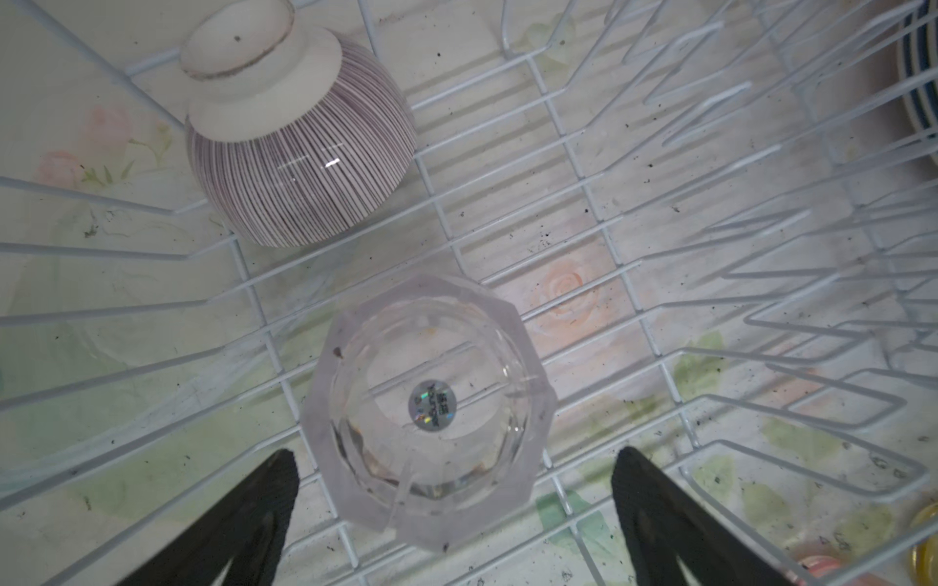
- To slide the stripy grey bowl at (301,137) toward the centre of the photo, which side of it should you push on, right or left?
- left
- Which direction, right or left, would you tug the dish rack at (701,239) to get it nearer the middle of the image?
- left
